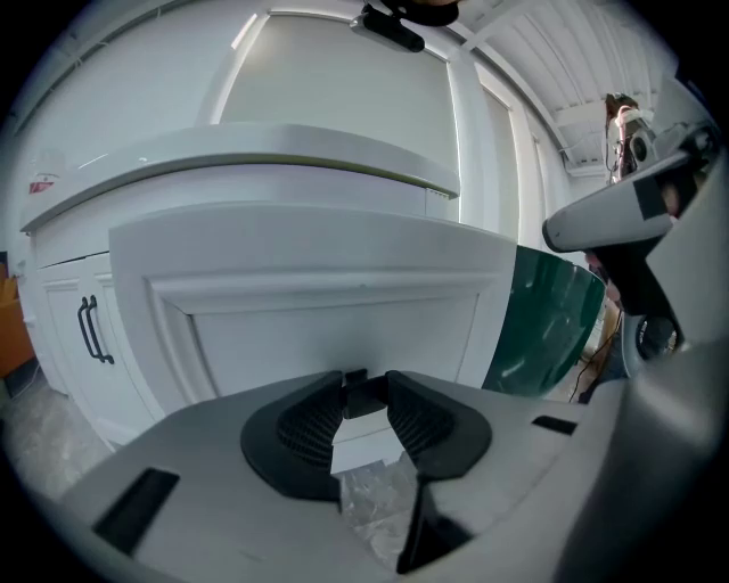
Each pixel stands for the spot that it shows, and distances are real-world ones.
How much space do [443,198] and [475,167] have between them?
45.75 inches

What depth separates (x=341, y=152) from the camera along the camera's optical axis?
184mm

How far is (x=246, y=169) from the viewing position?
159 millimetres

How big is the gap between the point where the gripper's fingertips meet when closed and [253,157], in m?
0.259

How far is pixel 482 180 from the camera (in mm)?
912

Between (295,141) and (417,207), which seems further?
(417,207)

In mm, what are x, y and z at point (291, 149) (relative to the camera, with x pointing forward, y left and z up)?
(161, 86, 166)

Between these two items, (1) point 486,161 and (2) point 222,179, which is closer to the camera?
(2) point 222,179

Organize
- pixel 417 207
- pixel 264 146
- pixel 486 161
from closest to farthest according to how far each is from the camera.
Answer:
pixel 264 146
pixel 417 207
pixel 486 161

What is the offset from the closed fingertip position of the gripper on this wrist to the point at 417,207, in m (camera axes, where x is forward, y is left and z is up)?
(0.138, -0.077, 0.182)

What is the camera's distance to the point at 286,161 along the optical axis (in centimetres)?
17.3

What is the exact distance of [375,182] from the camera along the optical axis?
0.218 meters

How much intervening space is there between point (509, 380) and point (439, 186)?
0.799 m

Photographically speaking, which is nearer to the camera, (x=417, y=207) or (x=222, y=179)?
(x=222, y=179)

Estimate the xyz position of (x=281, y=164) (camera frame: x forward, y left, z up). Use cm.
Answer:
(17.4, 10.1, 15.6)

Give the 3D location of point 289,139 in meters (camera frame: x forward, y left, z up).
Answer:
(0.157, 0.087, 0.180)

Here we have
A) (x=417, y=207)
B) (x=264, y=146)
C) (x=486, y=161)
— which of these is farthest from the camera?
(x=486, y=161)

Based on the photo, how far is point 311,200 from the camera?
0.643 feet

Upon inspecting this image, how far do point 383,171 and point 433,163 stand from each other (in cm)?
10.2

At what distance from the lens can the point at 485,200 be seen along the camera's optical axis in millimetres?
949

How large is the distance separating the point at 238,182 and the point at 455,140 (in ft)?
4.960

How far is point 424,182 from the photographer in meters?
0.240

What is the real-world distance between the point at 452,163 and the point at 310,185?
131.0 cm

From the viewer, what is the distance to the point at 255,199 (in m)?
0.173

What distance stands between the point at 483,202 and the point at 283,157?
126.5cm

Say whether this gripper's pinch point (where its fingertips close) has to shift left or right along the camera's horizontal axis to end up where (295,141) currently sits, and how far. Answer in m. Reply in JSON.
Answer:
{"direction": "left", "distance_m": 0.089}
